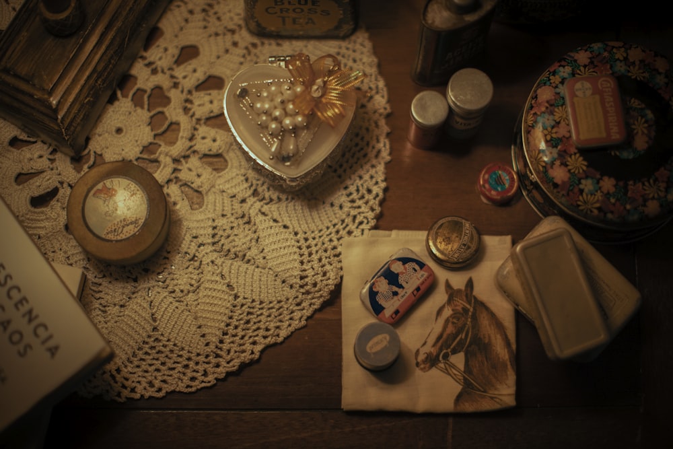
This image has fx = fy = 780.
Prompt: What is the depth value of the gold ribbon bow? Roughly is fine.
Response: 53 centimetres

Prompt: What is the depth value of the heart-shaped glass dish? Roughly is fine.
Response: 53 centimetres

Prompt: What is the depth value of the cloth napkin? Roughly is fine.
Response: 53 centimetres

Prompt: What is the depth value of the metal lid on tin seen at x=118, y=213? Roughly is fine.
Response: 52 centimetres

